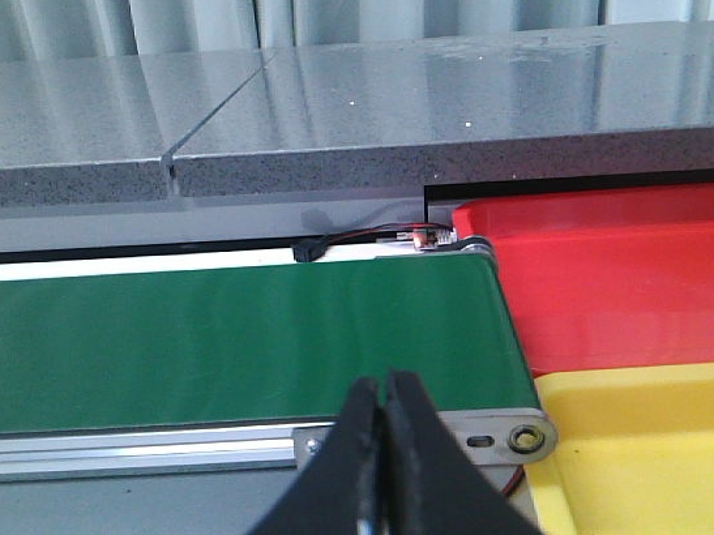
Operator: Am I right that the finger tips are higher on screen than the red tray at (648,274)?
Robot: no
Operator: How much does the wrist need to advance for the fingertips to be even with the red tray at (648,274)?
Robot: 14.2 in
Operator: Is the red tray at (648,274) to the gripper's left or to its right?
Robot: right
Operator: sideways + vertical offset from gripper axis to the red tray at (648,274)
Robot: 8.2 in to the right / 4.8 in down
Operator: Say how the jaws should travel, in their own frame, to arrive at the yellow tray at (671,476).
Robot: 5.6 in to the right / 5.7 in down / 6.2 in forward
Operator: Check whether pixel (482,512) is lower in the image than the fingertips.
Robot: yes
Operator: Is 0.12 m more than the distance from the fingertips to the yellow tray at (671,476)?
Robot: no
